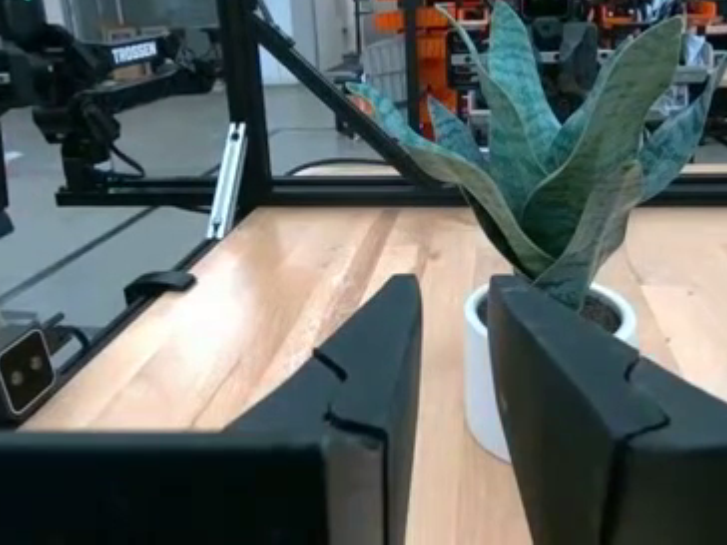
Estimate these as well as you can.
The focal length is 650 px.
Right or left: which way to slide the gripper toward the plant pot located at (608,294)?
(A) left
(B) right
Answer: (B) right
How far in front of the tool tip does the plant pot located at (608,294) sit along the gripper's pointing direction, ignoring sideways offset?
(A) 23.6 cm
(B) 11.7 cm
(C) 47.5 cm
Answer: (A) 23.6 cm
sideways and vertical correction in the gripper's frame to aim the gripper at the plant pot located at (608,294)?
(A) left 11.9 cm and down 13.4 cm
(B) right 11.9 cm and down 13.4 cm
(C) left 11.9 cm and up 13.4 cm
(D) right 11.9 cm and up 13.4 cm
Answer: (B) right 11.9 cm and down 13.4 cm
